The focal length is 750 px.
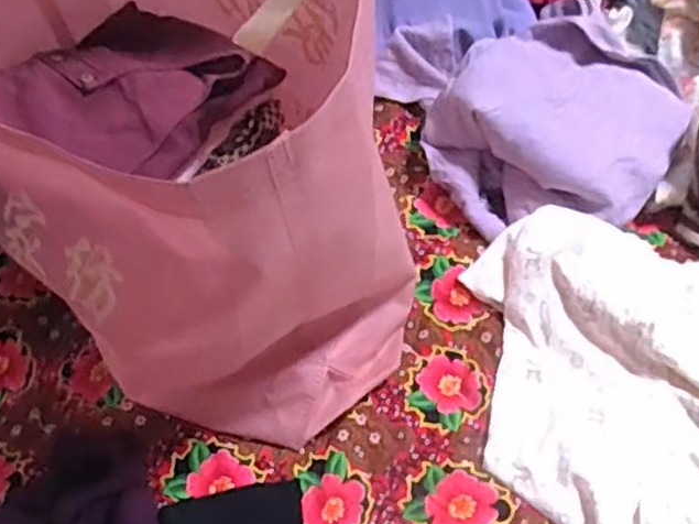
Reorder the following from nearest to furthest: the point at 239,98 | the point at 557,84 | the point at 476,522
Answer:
the point at 476,522
the point at 239,98
the point at 557,84

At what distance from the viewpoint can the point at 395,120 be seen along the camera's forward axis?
863mm

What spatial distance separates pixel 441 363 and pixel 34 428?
37.0cm

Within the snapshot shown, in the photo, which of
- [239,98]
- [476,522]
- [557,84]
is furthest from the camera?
[557,84]

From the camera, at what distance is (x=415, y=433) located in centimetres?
64.4

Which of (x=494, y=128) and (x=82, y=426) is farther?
(x=494, y=128)

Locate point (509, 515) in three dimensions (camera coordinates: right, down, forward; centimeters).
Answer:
(12.9, 20.8, 60.4)

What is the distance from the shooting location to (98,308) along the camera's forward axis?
546 millimetres

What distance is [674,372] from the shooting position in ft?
2.100

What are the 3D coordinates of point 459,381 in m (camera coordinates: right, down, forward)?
(0.097, 0.110, 0.677)

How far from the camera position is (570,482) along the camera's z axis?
23.83 inches

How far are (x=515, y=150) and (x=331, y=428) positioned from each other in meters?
0.310

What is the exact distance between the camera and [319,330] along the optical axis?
0.652 m

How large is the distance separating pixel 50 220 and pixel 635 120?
0.552 m

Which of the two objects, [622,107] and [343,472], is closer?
[343,472]

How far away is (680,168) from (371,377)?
1.192 feet

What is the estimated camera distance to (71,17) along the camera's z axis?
0.713m

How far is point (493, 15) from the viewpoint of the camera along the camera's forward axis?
2.775 feet

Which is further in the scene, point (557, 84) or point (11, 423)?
point (557, 84)

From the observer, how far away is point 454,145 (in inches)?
30.17

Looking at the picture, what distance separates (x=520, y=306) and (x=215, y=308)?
1.033 ft

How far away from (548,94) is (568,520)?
39.7cm

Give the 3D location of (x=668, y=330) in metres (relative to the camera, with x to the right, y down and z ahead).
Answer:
(0.265, 0.061, 0.652)
